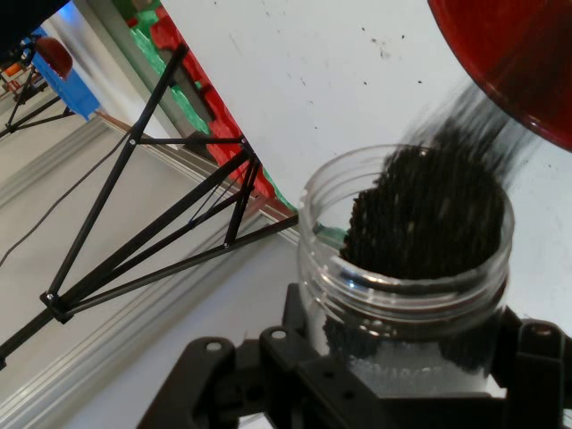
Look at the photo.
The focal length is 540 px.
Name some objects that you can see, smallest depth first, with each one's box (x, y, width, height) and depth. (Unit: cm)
- black metal tripod: [0, 45, 298, 323], 85.6 cm
- green plastic bag: [130, 11, 80, 124], 108.7 cm
- black metal tripod: [0, 51, 75, 88], 275.2 cm

